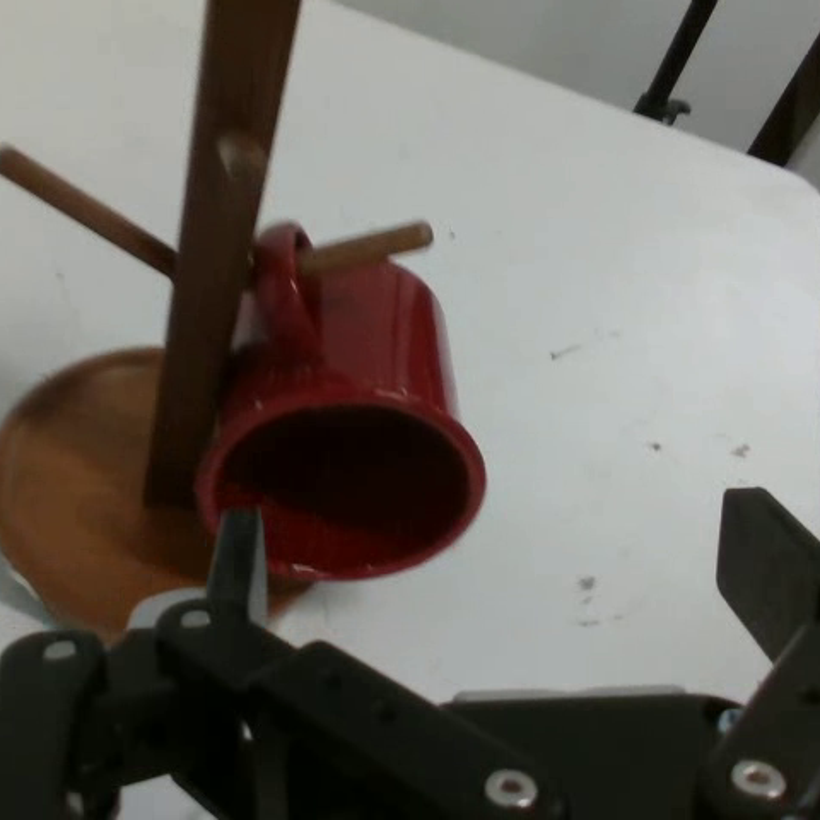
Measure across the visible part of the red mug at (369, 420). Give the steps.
Actual size ≈ 8.7 cm
Opposite edges: (227, 384), (477, 448)
Size in pixels = √((477 − 227)² + (448 − 384)²) = 258 px
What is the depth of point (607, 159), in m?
0.692
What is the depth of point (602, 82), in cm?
111.4
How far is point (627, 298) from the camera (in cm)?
60.0
